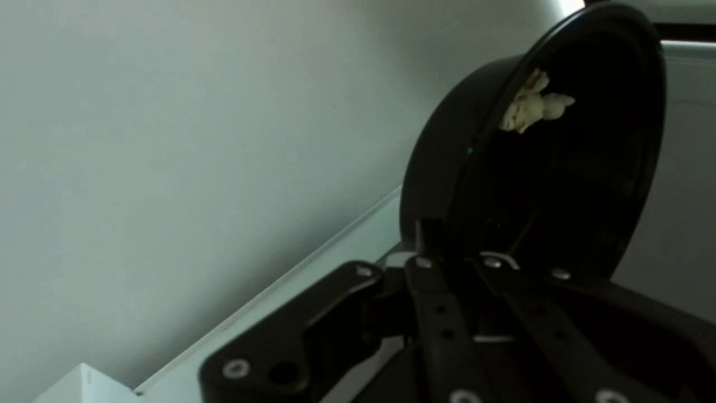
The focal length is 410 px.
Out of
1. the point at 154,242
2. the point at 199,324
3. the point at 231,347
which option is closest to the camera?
the point at 231,347

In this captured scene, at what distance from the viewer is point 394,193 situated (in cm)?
31.6

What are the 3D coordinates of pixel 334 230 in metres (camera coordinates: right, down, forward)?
(-0.018, 0.019, 0.295)

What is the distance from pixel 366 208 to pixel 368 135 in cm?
5.6

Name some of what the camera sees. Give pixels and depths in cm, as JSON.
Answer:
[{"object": "round black bowl", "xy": [593, 168], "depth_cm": 22.7}]

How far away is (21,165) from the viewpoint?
6.96 inches

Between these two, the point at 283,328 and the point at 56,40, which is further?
the point at 56,40

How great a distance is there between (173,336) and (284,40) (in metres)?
0.187

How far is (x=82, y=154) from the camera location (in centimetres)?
18.8

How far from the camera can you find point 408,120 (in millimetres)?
296

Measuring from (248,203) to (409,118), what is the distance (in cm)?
12.9

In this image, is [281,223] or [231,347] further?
[281,223]

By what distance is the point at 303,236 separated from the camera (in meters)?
0.281

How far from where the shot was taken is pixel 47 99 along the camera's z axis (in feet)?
0.569

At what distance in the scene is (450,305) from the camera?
9.9 centimetres

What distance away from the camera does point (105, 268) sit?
0.700 ft

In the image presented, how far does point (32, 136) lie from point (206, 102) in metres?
0.074

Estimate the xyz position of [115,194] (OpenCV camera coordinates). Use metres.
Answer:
(-0.121, -0.004, 0.203)
